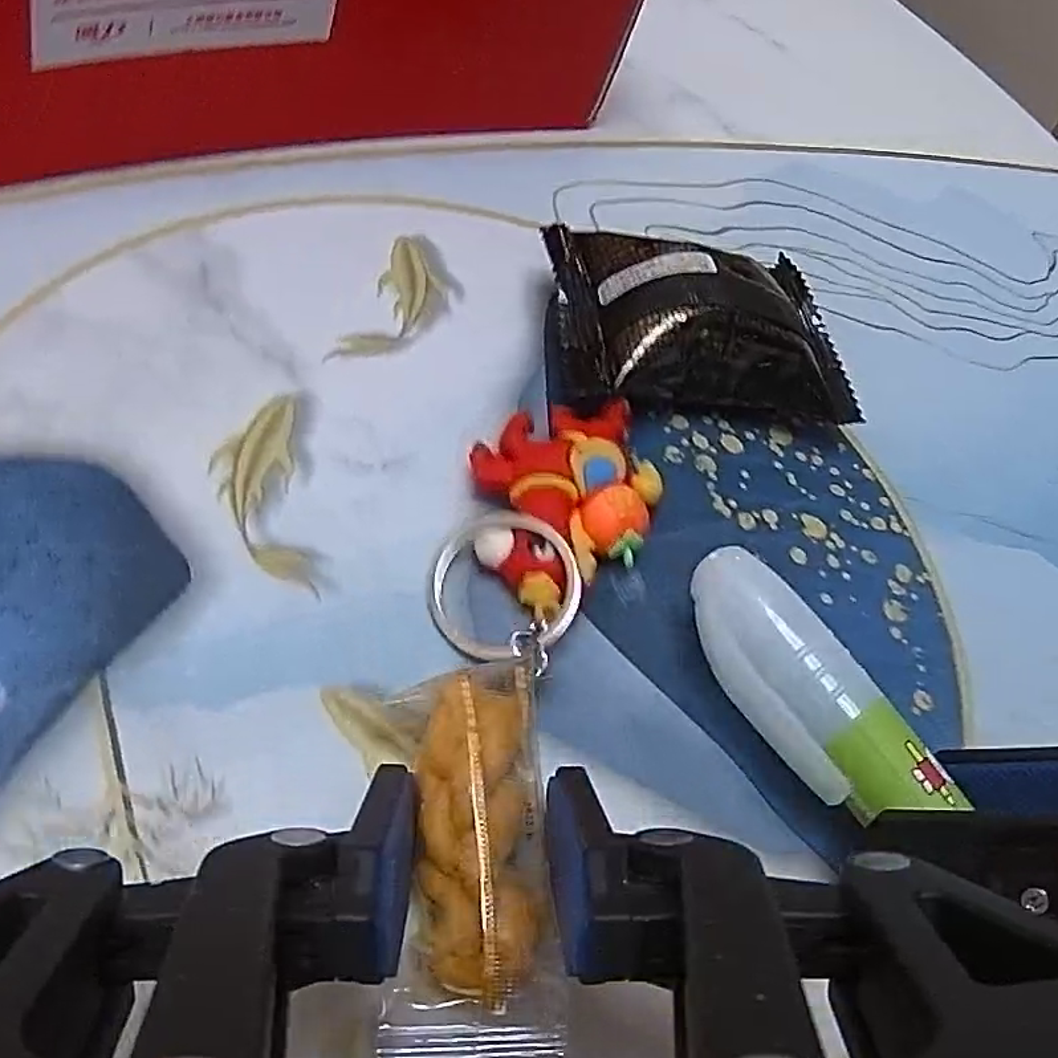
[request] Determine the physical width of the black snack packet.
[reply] 0.039m
